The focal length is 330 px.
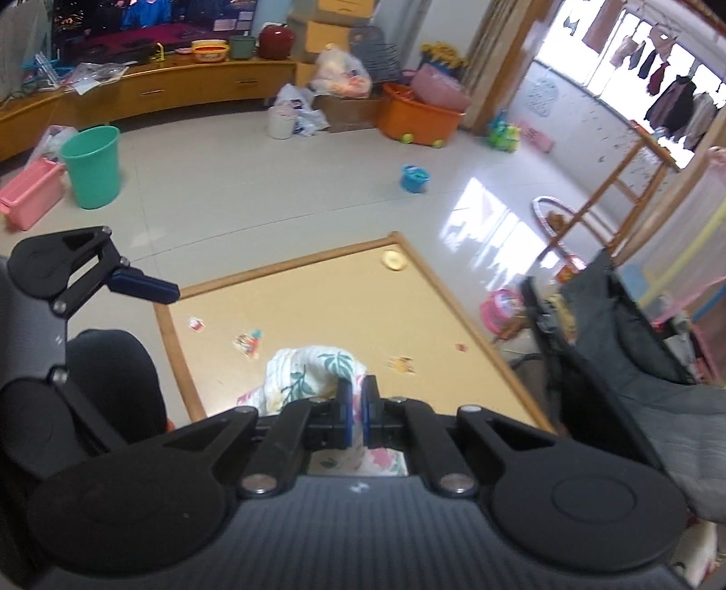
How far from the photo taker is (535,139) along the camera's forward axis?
331.6 cm

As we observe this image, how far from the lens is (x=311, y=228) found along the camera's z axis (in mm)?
1212

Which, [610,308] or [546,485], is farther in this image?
[610,308]

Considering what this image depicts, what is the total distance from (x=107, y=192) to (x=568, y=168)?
4201 mm

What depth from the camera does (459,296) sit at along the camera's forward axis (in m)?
1.210

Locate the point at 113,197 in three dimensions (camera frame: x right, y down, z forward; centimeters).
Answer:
(-94.4, -41.3, 100.9)

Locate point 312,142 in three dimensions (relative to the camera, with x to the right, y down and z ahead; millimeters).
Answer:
(-235, -864, 1651)

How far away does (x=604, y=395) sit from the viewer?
0.428 metres

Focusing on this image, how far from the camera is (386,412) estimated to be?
0.099m

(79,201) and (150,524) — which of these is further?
(79,201)

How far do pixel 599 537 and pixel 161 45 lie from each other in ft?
6.967

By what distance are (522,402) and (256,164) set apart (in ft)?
4.661

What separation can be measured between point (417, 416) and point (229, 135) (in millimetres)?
1796

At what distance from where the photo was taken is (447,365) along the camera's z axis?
40.8 centimetres

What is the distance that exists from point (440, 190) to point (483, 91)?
56.44 inches

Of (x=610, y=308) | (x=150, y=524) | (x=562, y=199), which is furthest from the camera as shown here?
(x=562, y=199)

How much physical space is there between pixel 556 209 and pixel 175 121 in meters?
2.585

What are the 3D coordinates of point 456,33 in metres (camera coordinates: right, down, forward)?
(0.782, -2.110, 1.919)

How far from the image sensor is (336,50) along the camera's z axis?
62.47 inches

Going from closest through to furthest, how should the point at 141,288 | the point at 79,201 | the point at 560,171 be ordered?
the point at 141,288
the point at 79,201
the point at 560,171

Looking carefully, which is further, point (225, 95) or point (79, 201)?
point (225, 95)

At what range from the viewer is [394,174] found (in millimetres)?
1661

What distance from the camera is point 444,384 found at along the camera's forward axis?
389mm
